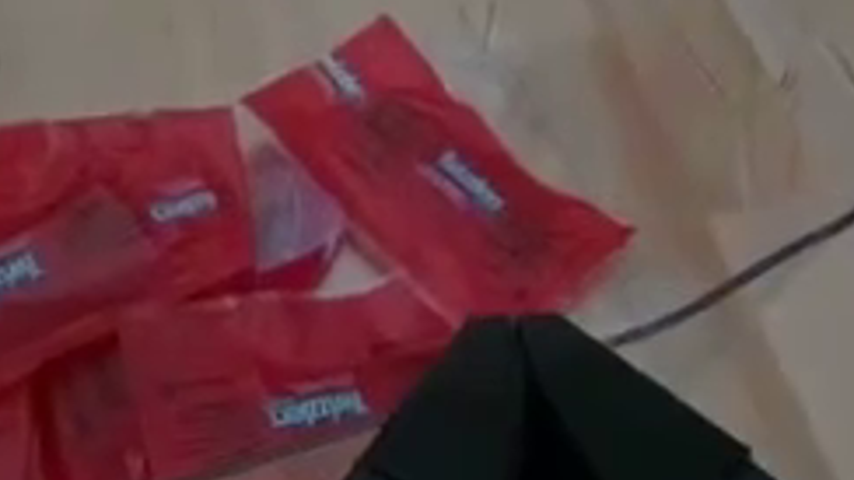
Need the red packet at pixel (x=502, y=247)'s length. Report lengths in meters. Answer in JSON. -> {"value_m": 0.108}
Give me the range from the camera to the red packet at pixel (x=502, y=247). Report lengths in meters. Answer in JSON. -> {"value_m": 0.322}
